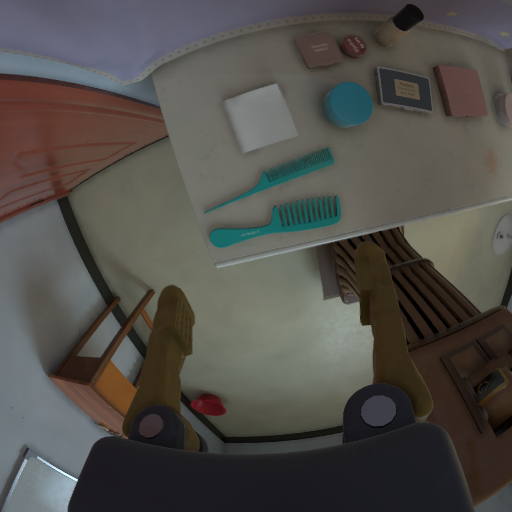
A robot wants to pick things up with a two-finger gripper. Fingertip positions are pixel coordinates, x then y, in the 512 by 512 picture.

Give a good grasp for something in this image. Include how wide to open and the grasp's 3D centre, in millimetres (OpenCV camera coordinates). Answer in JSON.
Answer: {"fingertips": [[328, 83], [359, 131]], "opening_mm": 81, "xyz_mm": [123, -206, 260]}

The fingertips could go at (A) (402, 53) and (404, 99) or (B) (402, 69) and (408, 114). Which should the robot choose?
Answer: B

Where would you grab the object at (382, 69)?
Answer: [[400, 66], [406, 116]]

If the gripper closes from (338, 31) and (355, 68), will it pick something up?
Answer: Yes

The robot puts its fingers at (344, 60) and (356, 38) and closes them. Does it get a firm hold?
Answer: No

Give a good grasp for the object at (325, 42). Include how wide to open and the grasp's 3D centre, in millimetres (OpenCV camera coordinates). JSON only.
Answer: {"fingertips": [[309, 30], [325, 71]], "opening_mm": 76, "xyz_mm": [89, -298, 236]}

